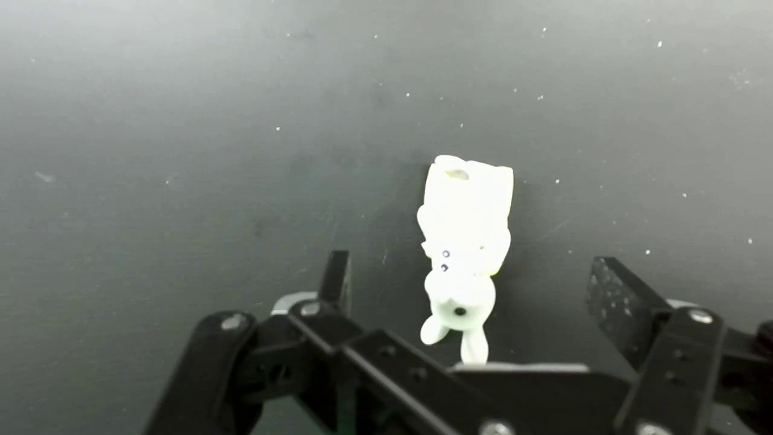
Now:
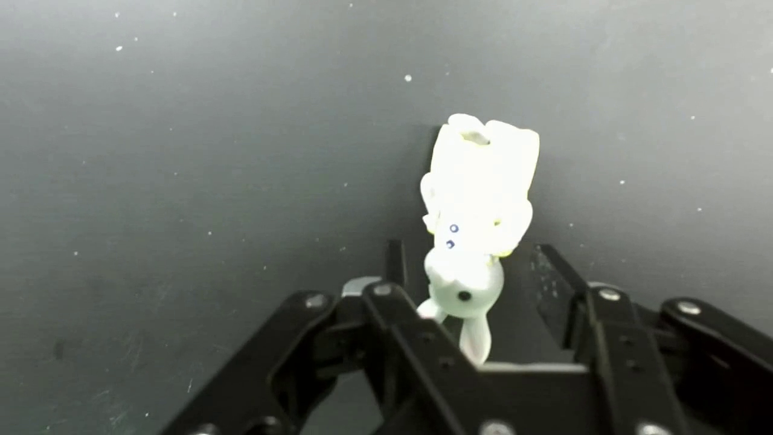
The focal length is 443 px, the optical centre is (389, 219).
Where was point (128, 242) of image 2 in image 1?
[327, 113]
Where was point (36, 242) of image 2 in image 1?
[240, 122]
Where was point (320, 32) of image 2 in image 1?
out of view
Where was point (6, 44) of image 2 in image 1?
out of view
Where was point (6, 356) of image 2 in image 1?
[210, 241]
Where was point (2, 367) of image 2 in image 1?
[206, 252]
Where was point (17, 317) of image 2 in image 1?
[220, 200]
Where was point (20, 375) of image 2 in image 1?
[222, 259]
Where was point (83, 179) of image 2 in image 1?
[285, 52]
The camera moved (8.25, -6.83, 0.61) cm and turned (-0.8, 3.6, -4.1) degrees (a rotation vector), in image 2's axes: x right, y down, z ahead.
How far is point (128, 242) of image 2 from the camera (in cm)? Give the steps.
Same point in image 1: (327, 113)
Lens distortion: small
With the camera's turn undone = (327, 113) rotated by (0.8, -3.6, 4.1) degrees = (306, 100)
Parallax in x = 306 − 128 = 178 px
Pixels from centre = 306 − 389 = -83 px
Depth = (focal length × move right − pixels from centre × move ahead) / parallax = (443 × 8.25 − (-83) × 0.61) / 178 = (3654.75 − (-50.63)) / 178 = 3705.38 / 178 = 20.8 cm
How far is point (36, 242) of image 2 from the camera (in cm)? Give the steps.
Same point in image 1: (240, 122)
Lens distortion: small
With the camera's turn undone = (240, 122) rotated by (0.8, -3.6, 4.1) degrees = (216, 101)
Parallax in x = 216 − 36 = 180 px
Pixels from centre = 216 − 389 = -173 px
Depth = (focal length × move right − pixels from centre × move ahead) / parallax = (443 × 8.25 − (-173) × 0.61) / 180 = (3654.75 − (-105.53)) / 180 = 3760.28 / 180 = 20.9 cm
